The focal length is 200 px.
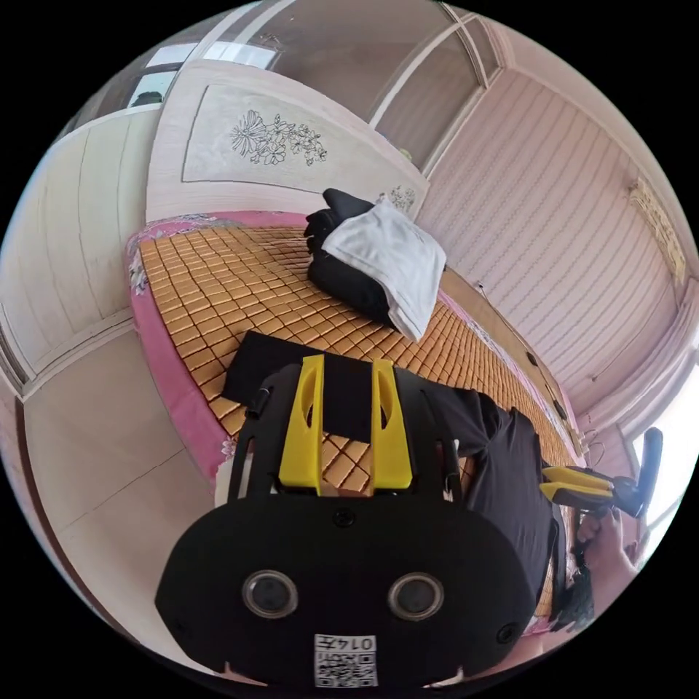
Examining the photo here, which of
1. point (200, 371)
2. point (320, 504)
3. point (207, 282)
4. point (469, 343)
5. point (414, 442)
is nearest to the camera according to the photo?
point (320, 504)

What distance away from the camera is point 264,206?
61.1 centimetres

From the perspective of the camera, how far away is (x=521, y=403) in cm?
57.6

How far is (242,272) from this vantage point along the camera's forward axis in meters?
0.34

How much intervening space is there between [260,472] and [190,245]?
1.686ft

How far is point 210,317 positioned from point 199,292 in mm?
66

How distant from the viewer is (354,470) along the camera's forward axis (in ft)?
0.72

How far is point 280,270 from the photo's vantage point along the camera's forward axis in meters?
0.40

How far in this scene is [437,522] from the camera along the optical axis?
0.04m

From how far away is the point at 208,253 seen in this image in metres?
0.34

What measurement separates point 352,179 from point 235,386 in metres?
1.10

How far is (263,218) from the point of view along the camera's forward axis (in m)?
0.57

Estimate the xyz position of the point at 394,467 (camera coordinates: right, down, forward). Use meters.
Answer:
(0.014, 0.039, 0.064)

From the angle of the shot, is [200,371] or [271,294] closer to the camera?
[200,371]

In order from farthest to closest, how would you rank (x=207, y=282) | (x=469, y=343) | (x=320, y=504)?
1. (x=469, y=343)
2. (x=207, y=282)
3. (x=320, y=504)

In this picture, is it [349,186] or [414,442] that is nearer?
[414,442]

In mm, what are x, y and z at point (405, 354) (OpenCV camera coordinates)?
(110, -5, 413)

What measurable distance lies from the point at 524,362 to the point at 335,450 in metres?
1.20

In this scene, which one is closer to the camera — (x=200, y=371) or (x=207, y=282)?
(x=200, y=371)

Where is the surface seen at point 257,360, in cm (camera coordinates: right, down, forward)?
(-12.4, 0.4, 24.8)

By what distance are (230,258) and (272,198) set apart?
478mm

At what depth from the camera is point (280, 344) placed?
28.1 cm

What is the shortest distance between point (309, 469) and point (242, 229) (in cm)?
63.5
